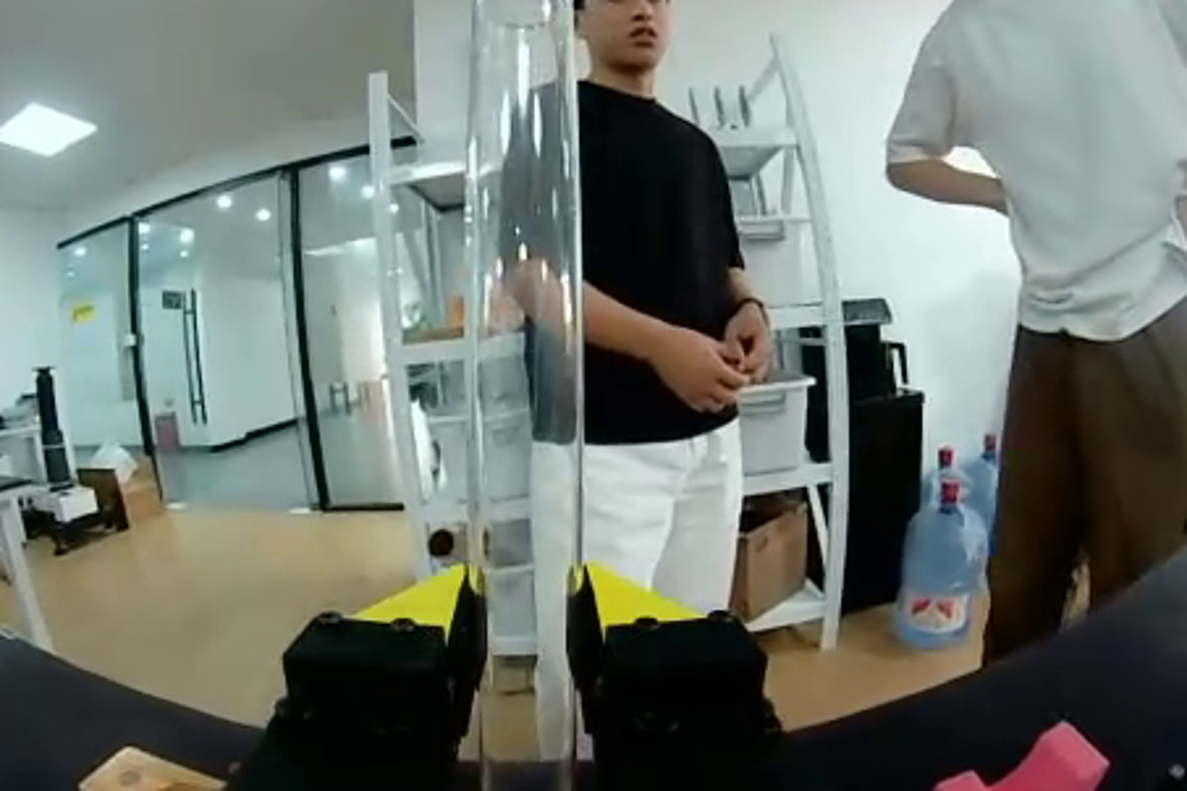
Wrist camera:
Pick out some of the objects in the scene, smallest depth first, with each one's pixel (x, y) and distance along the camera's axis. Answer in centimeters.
- blue water jug: [944, 546]; 115.2 cm
- cardboard box: [771, 551]; 137.5 cm
- blue water jug: [981, 475]; 146.5 cm
- white shelf rack: [776, 163]; 164.6 cm

